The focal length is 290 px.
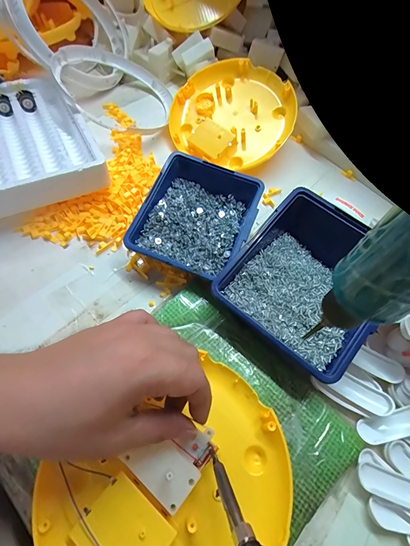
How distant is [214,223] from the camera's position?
354 mm

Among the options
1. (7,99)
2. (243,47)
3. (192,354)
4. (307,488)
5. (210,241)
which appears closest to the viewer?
(192,354)

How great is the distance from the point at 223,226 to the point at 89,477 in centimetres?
27.0

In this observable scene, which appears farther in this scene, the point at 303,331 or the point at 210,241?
the point at 210,241

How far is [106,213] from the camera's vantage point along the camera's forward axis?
0.373 metres

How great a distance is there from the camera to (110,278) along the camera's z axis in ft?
1.118

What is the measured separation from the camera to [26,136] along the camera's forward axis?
40.6cm

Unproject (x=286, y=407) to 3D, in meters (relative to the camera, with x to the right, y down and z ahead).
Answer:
(0.077, 0.128, 0.280)

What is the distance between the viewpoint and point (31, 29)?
0.432m

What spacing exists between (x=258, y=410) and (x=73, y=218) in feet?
0.999

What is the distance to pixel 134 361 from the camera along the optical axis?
17.8 cm

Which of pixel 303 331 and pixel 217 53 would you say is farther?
pixel 217 53

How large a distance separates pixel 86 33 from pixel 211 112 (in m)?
0.348

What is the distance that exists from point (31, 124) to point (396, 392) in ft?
1.863

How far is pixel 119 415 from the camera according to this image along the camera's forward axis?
0.174 m

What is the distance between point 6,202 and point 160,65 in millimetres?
371

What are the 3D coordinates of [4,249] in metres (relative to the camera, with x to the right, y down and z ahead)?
(-0.236, -0.028, 0.347)

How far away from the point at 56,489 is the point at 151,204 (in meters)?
0.272

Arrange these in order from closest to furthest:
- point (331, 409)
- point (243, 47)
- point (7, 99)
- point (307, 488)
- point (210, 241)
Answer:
point (307, 488), point (331, 409), point (210, 241), point (7, 99), point (243, 47)

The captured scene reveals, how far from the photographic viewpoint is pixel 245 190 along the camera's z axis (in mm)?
368

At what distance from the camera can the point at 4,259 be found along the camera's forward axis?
1.114 feet

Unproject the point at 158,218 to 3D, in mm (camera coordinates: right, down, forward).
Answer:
(-53, -63, 338)

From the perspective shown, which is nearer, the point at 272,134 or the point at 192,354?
the point at 192,354
